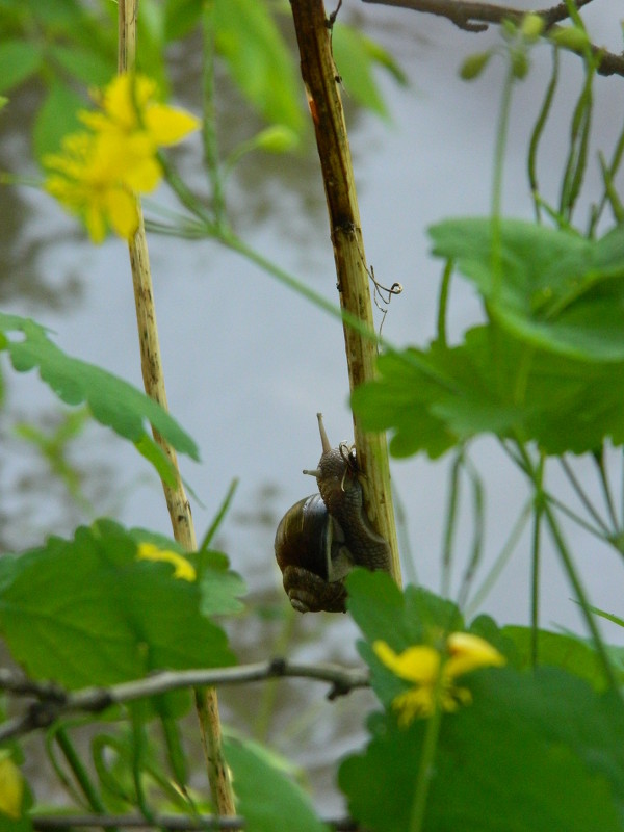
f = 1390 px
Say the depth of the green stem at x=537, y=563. about 0.276 m
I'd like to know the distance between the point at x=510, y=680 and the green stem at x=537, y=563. about 0.029 m
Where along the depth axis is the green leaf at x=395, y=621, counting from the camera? about 0.282 m
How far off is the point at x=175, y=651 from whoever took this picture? about 0.279 m
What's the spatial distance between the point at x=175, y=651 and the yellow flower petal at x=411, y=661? about 0.058 m
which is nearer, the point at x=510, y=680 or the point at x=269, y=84 the point at x=510, y=680
